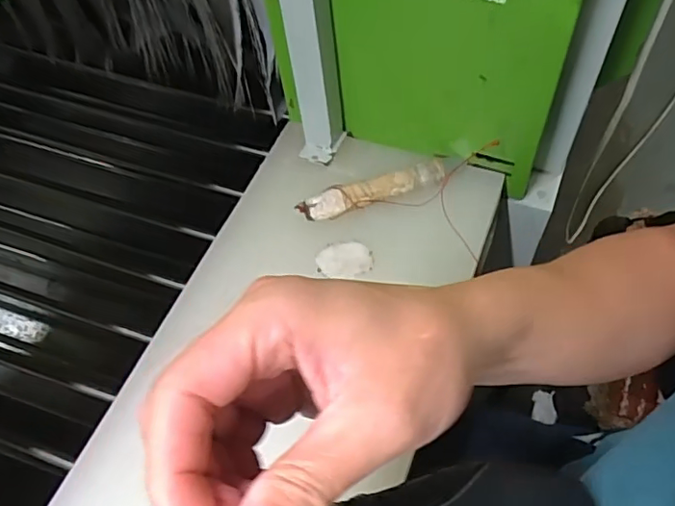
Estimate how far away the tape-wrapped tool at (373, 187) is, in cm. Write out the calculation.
Edges: (300, 213), (446, 166)
Actual span across the view ≈ 14.9 cm
Span in pixels = √((446 − 300)² + (213 − 166)²) = 153 px
Focal length ≈ 550 px
Depth = focal length × actual span ÷ span in pixels = 550 × 14.9 ÷ 153 = 53.6 cm
